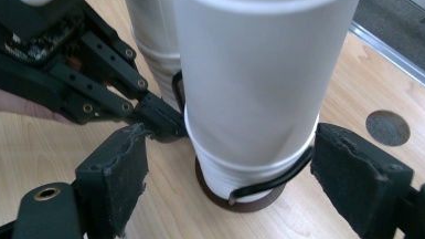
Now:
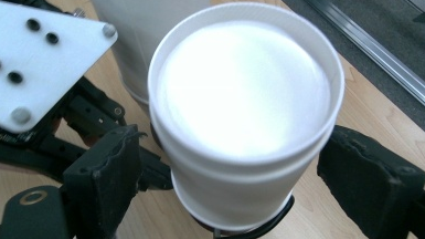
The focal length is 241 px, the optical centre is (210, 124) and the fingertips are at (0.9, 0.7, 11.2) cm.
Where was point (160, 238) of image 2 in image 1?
[173, 218]
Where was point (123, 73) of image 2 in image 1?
[133, 23]
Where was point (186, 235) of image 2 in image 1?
[199, 214]
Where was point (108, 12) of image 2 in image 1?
out of view
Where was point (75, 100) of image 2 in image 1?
[87, 34]
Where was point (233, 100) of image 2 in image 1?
out of view
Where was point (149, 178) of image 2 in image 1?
[161, 122]
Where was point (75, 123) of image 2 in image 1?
[87, 68]
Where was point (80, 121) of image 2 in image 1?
[92, 60]
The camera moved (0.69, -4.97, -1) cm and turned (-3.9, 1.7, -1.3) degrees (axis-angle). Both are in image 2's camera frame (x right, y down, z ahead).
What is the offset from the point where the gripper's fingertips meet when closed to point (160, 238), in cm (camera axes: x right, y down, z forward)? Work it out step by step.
In image 1: (173, 218)
Lens distortion: small
With the camera's turn undone = (173, 218) rotated by (3.9, -1.7, 1.3) degrees = (165, 199)
Shift in y = 199 - 238 = -39 px
Pixels from centre = 199 - 124 = 75 px
Depth = (focal length * move down - pixels from centre * move ahead) / shift = (241 * (-4.97) - 75 * (-1)) / (-39) = (-1197.77 - (-75)) / (-39) = -1122.77 / (-39) = 28.8 cm
Right of the camera = (x - centre x) * depth / focal length = (160 - 210) * 28.8 / 241 = -6.0 cm
Down from the camera = (y - centre y) * depth / focal length = (238 - 124) * 28.8 / 241 = 13.6 cm
Offset = (right, down, depth) - fingertips = (-6.0, 13.6, 28.8) - (0.9, 0.7, 11.2) = (-6.9, 12.9, 17.6) cm
Would closing now pinch that exact spot? no
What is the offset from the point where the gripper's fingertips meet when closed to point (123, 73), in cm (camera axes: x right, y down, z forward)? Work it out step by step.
In image 1: (133, 23)
Lens distortion: small
With the camera's turn undone = (133, 23) rotated by (3.9, -1.7, 1.3) degrees = (125, 0)
Shift in y = 0 - 73 = -73 px
Pixels from centre = 0 - 124 = -124 px
Depth = (focal length * move down - pixels from centre * move ahead) / shift = (241 * (-4.97) - (-124) * (-1)) / (-73) = (-1197.77 - 124) / (-73) = -1321.77 / (-73) = 18.1 cm
Right of the camera = (x - centre x) * depth / focal length = (123 - 210) * 18.1 / 241 = -6.5 cm
Down from the camera = (y - centre y) * depth / focal length = (73 - 124) * 18.1 / 241 = -3.8 cm
Offset = (right, down, depth) - fingertips = (-6.5, -3.8, 18.1) - (0.9, 0.7, 11.2) = (-7.4, -4.5, 6.9) cm
Would closing now pinch that exact spot? no
